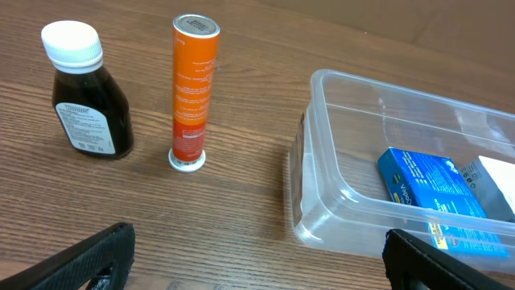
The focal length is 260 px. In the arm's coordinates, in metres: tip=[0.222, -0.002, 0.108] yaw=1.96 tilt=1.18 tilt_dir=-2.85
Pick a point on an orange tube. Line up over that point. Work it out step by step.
Orange tube: pixel (195, 29)
Going straight down, the gripper lands: below the picture
Gap right in the picture ≈ -0.042 m
Gap up in the picture ≈ 0.112 m
Picture right, in the arm's axes = (cos(yaw), sin(yaw)) = (cos(1.96), sin(1.96)) = (-0.379, 0.925)
Picture up, in the arm's axes = (-sin(yaw), cos(yaw)) = (-0.925, -0.379)
Move = gap right · picture right + gap up · picture up = -0.042 · (-0.379, 0.925) + 0.112 · (-0.925, -0.379) = (-0.088, -0.081) m
Target = tip + move = (0.222, -0.002) + (-0.088, -0.081) = (0.134, -0.083) m
Length of the move = √((-0.088)² + (-0.081)²) = 0.120 m
Lined up already (within 0.02 m)? 0.120 ≥ 0.02, so no
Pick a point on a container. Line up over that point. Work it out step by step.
Container: pixel (367, 115)
Going straight down, the gripper lands: below the picture
Gap right in the picture ≈ 0.123 m
Gap up in the picture ≈ 0.155 m
Picture right, in the arm's axes = (cos(yaw), sin(yaw)) = (cos(1.96), sin(1.96)) = (-0.379, 0.925)
Picture up, in the arm's axes = (-sin(yaw), cos(yaw)) = (-0.925, -0.379)
Move = gap right · picture right + gap up · picture up = 0.123 · (-0.379, 0.925) + 0.155 · (-0.925, -0.379) = (-0.190, 0.055) m
Target = tip + move = (0.222, -0.002) + (-0.190, 0.055) = (0.032, 0.053) m
Length of the move = √((-0.190)² + 0.055²) = 0.198 m
Lined up already (within 0.02 m)? 0.198 ≥ 0.02, so no
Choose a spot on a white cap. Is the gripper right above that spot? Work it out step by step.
White cap: pixel (68, 36)
Going straight down, the gripper lands: below the picture
Gap right in the picture ≈ -0.117 m
Gap up in the picture ≈ 0.115 m
Picture right, in the arm's axes = (cos(yaw), sin(yaw)) = (cos(1.96), sin(1.96)) = (-0.379, 0.925)
Picture up, in the arm's axes = (-sin(yaw), cos(yaw)) = (-0.925, -0.379)
Move = gap right · picture right + gap up · picture up = -0.117 · (-0.379, 0.925) + 0.115 · (-0.925, -0.379) = (-0.062, -0.152) m
Target = tip + move = (0.222, -0.002) + (-0.062, -0.152) = (0.160, -0.154) m
Length of the move = √((-0.062)² + (-0.152)²) = 0.164 m
Lined up (within 0.02 m)? 0.164 ≥ 0.02, so no
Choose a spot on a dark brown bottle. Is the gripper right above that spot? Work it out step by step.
Dark brown bottle: pixel (90, 104)
Going straight down, the gripper lands: below the picture
Gap right in the picture ≈ -0.109 m
Gap up in the picture ≈ 0.103 m
Picture right, in the arm's axes = (cos(yaw), sin(yaw)) = (cos(1.96), sin(1.96)) = (-0.379, 0.925)
Picture up, in the arm's axes = (-sin(yaw), cos(yaw)) = (-0.925, -0.379)
Move = gap right · picture right + gap up · picture up = -0.109 · (-0.379, 0.925) + 0.103 · (-0.925, -0.379) = (-0.054, -0.140) m
Target = tip + move = (0.222, -0.002) + (-0.054, -0.140) = (0.168, -0.142) m
Length of the move = √((-0.054)² + (-0.140)²) = 0.150 m
Lined up (within 0.02 m)? 0.150 ≥ 0.02, so no
